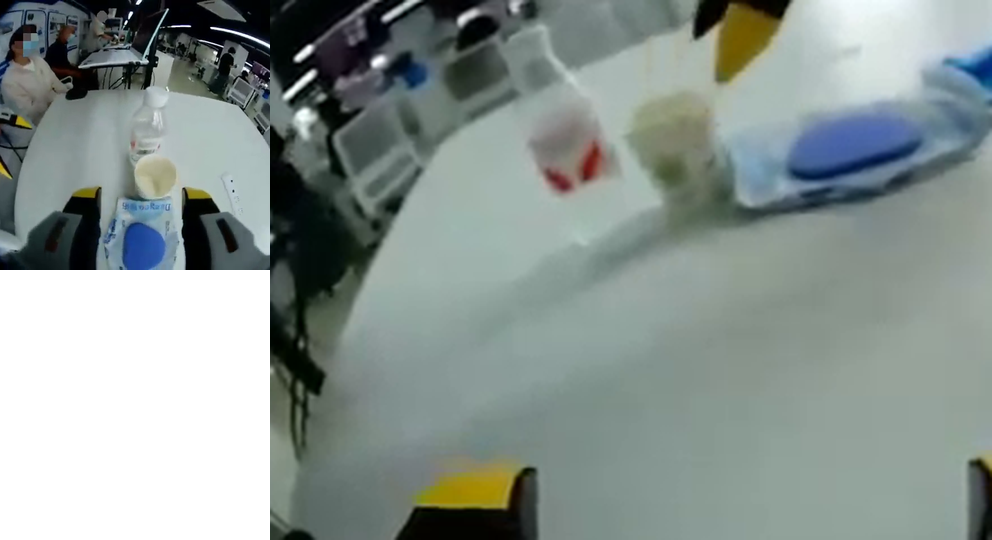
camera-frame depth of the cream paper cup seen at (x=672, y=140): 33 cm
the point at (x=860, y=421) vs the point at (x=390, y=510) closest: the point at (x=860, y=421)
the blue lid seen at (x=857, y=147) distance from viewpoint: 33 cm
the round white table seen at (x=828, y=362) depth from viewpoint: 22 cm
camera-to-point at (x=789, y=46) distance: 64 cm
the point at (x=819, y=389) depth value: 21 cm
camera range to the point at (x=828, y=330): 23 cm
